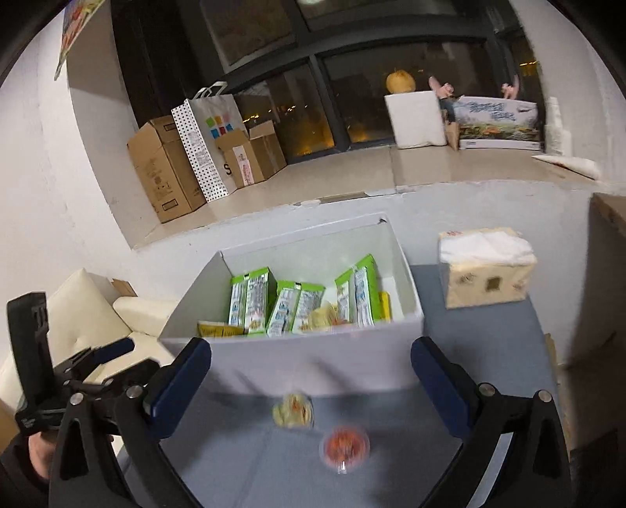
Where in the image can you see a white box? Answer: (313, 363)
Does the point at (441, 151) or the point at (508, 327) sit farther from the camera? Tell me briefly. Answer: Looks like the point at (441, 151).
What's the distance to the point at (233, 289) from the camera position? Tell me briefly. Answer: Looks like 15.1 inches.
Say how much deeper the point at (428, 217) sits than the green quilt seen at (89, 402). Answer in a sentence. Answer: This image doesn't seem to have a green quilt in it.
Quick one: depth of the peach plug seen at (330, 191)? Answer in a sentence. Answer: This photo doesn't show any peach plug.
